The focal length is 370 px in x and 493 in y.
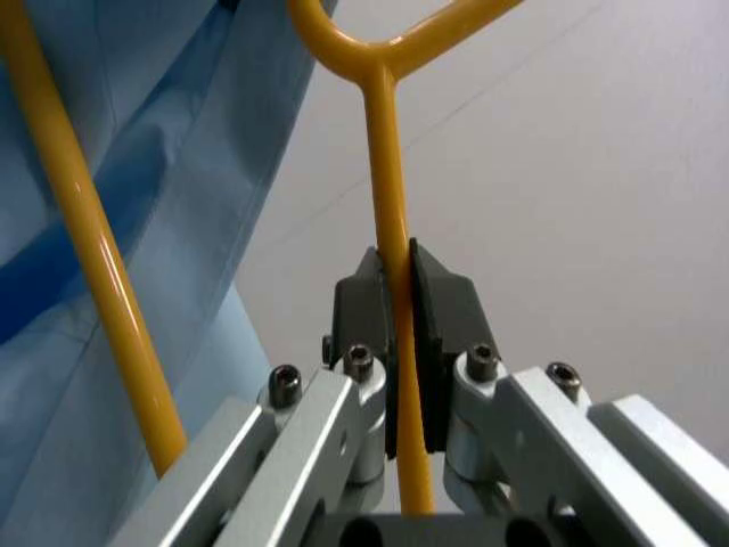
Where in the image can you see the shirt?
(136, 170)

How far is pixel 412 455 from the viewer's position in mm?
129

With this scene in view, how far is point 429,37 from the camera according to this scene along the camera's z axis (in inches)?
5.02

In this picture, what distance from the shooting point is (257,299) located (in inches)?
24.70

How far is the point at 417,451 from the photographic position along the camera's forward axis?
12.9cm

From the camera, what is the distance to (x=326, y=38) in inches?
5.00

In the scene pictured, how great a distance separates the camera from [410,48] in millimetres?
127

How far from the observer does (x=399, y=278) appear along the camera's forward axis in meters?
0.127

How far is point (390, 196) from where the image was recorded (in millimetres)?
128
